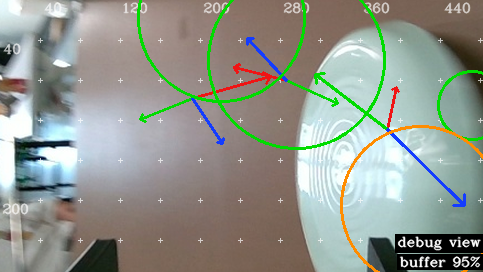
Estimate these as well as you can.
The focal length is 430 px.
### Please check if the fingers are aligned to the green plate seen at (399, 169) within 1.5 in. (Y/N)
N

